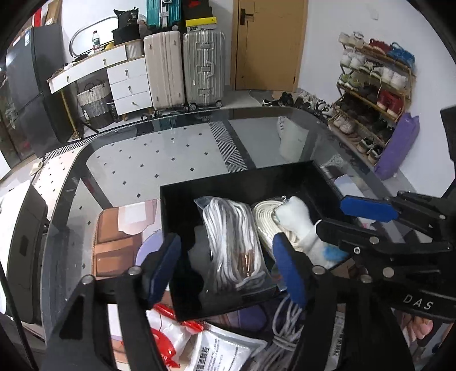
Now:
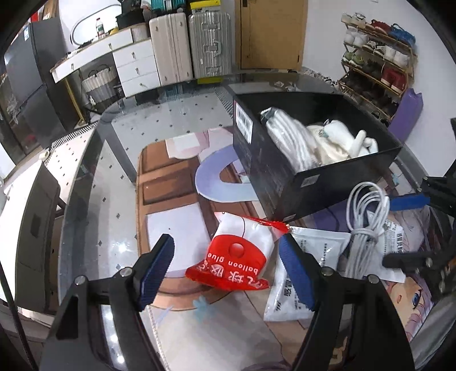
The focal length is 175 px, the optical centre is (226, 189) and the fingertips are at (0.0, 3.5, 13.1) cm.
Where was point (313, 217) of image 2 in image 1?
[240, 314]
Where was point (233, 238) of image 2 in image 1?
[153, 330]
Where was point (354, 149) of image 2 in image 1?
[307, 242]
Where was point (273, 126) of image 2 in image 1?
[206, 218]
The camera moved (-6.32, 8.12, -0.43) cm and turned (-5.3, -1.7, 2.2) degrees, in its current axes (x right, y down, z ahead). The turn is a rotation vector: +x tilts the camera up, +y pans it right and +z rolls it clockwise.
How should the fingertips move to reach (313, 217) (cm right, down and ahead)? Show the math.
Match in image 1: (240, 314)
Lens distortion: too large to triangulate
Depth ≈ 15.6 cm
Right of the camera ≈ 8.6 cm
Down from the camera ≈ 2.8 cm
Offset = (right, down, depth) - fingertips = (8.6, 2.8, 15.6) - (0.0, 3.5, 13.1) = (8.6, -0.7, 2.5) cm
Between the fingers? no
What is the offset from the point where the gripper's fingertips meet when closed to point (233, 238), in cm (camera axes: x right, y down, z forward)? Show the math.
Match in image 1: (153, 330)
Lens distortion: too large to triangulate
Depth ≈ 12.5 cm
Right of the camera = (x - centre x) × depth / focal length = (233 - 226) × 12.5 / 175 = 0.5 cm
Down from the camera = (y - centre y) × depth / focal length = (238 - 189) × 12.5 / 175 = 3.5 cm
Offset = (right, down, depth) - fingertips = (0.5, 3.5, 12.5) - (0.0, 3.5, 13.1) = (0.5, 0.0, -0.6) cm
Between the fingers? yes
